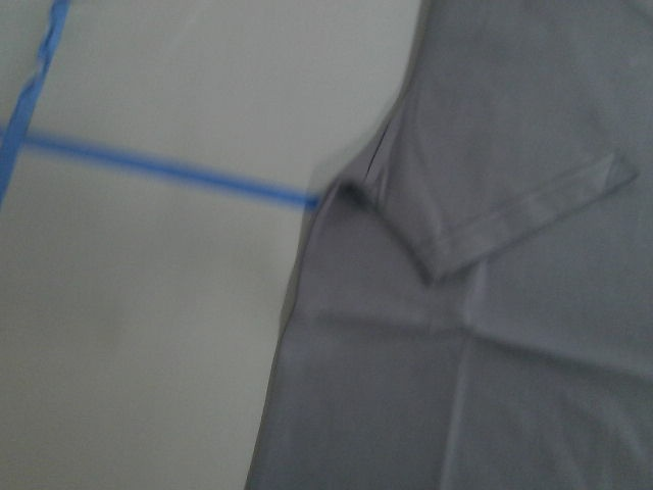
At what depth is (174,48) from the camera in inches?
10.85

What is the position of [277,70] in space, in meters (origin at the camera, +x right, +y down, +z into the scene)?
(-0.030, -0.106, 0.286)

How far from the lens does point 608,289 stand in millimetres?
305

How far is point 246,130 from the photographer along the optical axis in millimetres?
276

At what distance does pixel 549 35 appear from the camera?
33.1 centimetres

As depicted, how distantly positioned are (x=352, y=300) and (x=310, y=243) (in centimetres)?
4.0

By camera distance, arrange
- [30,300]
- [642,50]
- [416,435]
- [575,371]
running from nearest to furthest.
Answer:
[30,300] → [416,435] → [575,371] → [642,50]

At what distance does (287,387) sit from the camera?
25.6 cm

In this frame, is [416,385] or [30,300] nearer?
[30,300]

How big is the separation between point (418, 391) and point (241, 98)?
0.20m

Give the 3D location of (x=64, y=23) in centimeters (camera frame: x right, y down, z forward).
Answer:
(-14.7, -12.6, 26.5)

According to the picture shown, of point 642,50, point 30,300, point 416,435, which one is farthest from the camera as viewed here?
point 642,50

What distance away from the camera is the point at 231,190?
0.27 m

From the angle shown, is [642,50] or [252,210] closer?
[252,210]

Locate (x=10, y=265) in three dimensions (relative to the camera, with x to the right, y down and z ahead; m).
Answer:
(-0.159, 0.009, 0.239)

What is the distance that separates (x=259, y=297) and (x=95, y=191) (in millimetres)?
104

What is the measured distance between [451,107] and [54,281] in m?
0.25

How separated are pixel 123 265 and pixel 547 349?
250mm

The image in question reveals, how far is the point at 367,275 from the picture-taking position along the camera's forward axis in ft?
0.90

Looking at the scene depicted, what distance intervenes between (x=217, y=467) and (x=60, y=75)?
22.7 cm

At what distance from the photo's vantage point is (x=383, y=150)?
0.29 m

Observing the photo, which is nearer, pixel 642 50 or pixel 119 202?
pixel 119 202

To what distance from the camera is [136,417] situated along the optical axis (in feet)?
0.78
